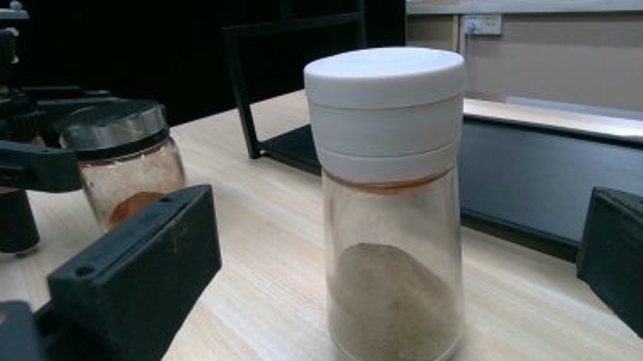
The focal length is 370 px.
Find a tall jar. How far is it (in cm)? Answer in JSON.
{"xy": [389, 204], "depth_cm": 13.6}
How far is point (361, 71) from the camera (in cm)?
12.1
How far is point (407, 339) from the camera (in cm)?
16.2
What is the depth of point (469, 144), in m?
0.41
